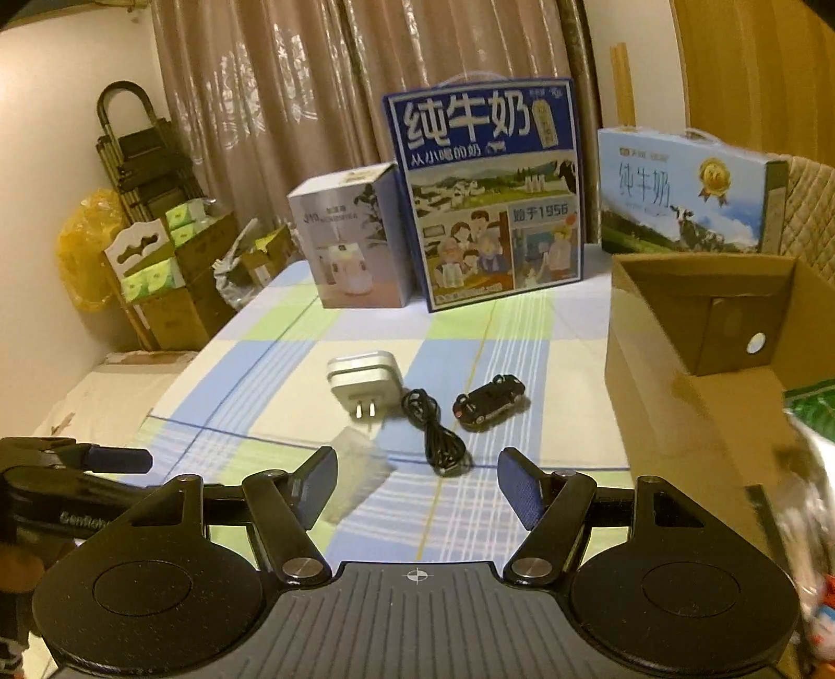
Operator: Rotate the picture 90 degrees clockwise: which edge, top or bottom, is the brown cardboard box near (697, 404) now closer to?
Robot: bottom
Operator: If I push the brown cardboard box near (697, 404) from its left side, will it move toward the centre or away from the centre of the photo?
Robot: away from the centre
